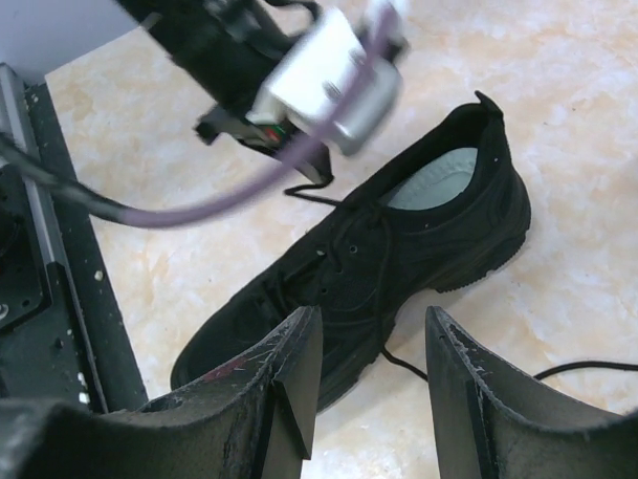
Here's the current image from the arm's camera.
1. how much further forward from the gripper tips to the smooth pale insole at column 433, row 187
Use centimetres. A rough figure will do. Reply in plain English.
The approach depth from the fingertips to the smooth pale insole at column 433, row 187 is about 16 centimetres.
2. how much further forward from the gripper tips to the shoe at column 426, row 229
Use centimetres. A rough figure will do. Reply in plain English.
The approach depth from the fingertips to the shoe at column 426, row 229 is about 10 centimetres.
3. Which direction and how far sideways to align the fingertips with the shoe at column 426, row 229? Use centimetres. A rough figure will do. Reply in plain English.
For the fingers to line up with the shoe at column 426, row 229, the hand should shift 3 centimetres right.
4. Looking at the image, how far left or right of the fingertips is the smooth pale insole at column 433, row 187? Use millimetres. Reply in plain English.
Compared with the fingertips, the smooth pale insole at column 433, row 187 sits off to the side by 39 millimetres right.
